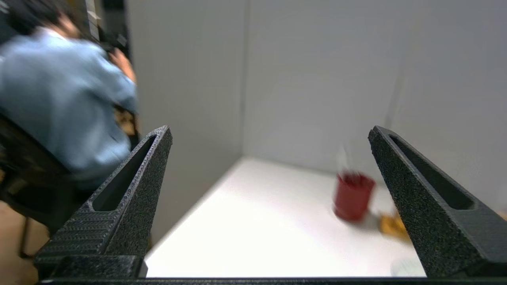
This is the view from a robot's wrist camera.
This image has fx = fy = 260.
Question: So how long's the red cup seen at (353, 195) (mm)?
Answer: 111 millimetres

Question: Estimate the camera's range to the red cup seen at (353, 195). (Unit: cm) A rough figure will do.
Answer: 53 centimetres

